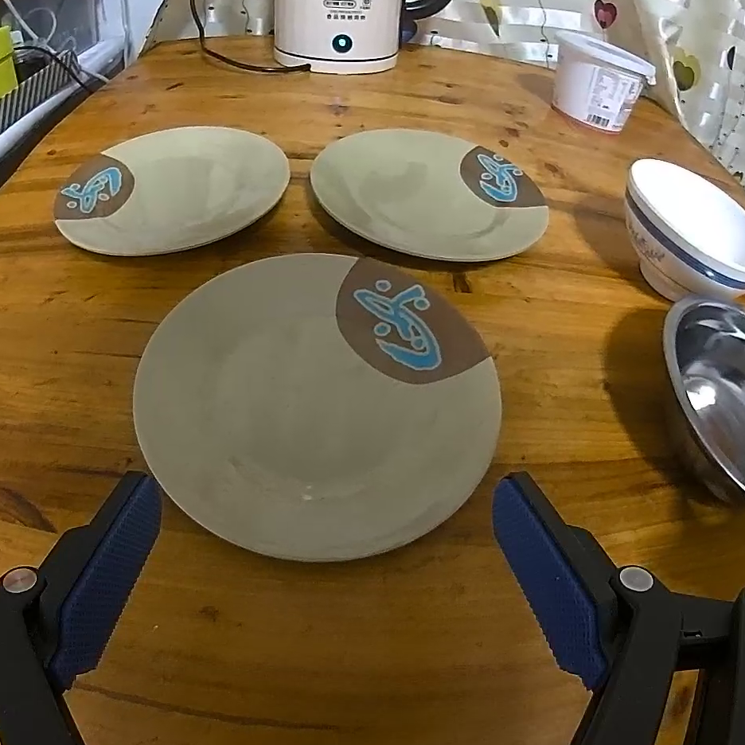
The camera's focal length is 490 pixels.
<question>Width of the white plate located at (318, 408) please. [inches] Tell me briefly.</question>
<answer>That'd be about 5.9 in.</answer>
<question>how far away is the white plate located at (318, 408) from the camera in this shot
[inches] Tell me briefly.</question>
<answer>Roughly 7.9 in from the viewpoint.</answer>
